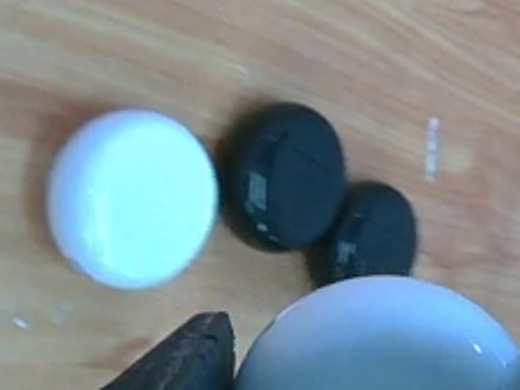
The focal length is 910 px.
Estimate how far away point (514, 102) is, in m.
0.417
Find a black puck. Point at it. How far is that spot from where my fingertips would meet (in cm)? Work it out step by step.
Where the fingertips would meet: pixel (381, 351), depth ≈ 14.9 cm
Black puck: pixel (287, 167), depth ≈ 28.2 cm
Forward = object depth - fingertip depth = 28.2 - 14.9 = 13.3 cm
Right of the fingertips ≈ -3.0 cm
Down from the fingertips ≈ -4.1 cm
Straight-line distance = √(forward² + right² + down²) = √(13.3² + (-3.0)² + (-4.1)²) = 14.2 cm
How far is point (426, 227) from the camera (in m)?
0.378
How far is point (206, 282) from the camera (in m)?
0.291
